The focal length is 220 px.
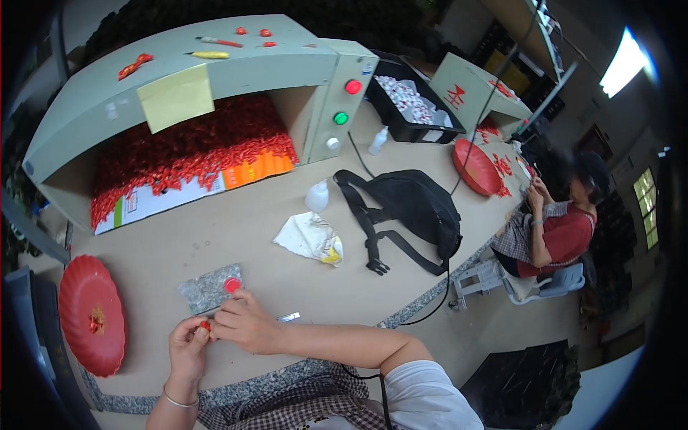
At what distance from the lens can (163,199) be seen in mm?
373

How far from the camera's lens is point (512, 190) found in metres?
0.854

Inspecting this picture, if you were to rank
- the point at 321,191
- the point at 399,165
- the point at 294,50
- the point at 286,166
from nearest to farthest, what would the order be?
1. the point at 294,50
2. the point at 321,191
3. the point at 286,166
4. the point at 399,165

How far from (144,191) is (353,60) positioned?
0.510 meters

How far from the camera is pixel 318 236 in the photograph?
17.22 inches

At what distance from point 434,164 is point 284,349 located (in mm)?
670

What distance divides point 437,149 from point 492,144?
2.160 ft

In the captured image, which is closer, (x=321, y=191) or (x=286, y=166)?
(x=321, y=191)

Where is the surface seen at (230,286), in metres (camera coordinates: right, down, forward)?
(-0.181, 0.139, 0.327)

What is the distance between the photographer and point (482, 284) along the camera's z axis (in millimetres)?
1087

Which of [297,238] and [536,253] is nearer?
[297,238]

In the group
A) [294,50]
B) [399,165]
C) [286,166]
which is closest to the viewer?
[294,50]

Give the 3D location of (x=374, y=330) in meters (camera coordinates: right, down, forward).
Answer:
(0.062, 0.206, 0.315)

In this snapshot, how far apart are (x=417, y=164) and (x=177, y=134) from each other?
0.696 metres

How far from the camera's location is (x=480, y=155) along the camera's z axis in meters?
0.842

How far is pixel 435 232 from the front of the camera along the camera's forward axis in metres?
0.476

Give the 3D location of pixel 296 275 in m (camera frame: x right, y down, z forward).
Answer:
(-0.075, 0.131, 0.394)

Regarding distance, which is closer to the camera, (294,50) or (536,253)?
(294,50)

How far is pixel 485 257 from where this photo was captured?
1086 mm

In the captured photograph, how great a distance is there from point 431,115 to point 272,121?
692 mm

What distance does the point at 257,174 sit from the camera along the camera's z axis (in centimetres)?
46.3

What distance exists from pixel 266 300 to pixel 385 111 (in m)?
0.676

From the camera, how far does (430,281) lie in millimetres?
459
